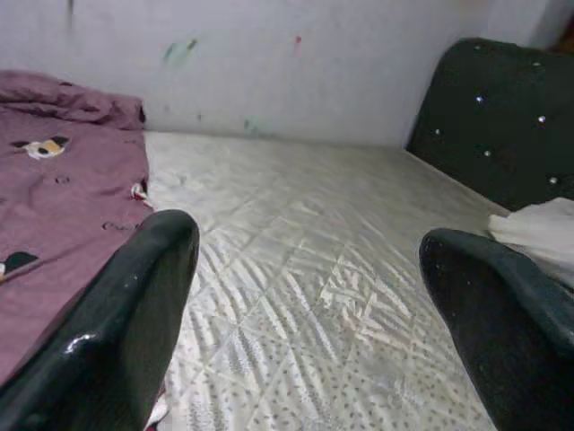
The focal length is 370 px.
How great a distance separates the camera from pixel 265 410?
1.621 ft

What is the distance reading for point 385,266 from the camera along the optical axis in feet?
2.84

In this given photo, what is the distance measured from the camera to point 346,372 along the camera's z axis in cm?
57.9

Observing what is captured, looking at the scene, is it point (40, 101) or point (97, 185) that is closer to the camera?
point (97, 185)

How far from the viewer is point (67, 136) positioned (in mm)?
1013

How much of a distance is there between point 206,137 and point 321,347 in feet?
3.19

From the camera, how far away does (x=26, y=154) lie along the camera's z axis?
0.89m

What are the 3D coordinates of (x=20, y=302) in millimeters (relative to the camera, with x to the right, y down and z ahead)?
(-401, 129, 539)

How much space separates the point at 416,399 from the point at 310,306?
231 millimetres

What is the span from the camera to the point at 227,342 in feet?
1.90

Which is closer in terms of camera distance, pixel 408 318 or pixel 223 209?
pixel 408 318

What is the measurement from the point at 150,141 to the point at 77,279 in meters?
0.71

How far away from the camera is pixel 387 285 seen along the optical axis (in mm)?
800

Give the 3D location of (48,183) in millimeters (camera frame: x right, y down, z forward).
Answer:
(-540, -70, 812)

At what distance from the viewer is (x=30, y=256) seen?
0.62 meters

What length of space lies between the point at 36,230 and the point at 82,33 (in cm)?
71.8

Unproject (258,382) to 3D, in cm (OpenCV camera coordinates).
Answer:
(-4.6, 24.3, 53.0)

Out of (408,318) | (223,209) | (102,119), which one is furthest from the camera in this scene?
(102,119)

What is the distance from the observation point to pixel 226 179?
3.572ft

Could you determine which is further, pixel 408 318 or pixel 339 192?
pixel 339 192

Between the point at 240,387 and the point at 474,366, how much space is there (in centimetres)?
49.7

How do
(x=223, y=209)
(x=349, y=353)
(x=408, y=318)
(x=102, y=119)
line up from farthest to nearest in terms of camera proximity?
1. (x=102, y=119)
2. (x=223, y=209)
3. (x=408, y=318)
4. (x=349, y=353)

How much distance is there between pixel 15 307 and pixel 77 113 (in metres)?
0.76
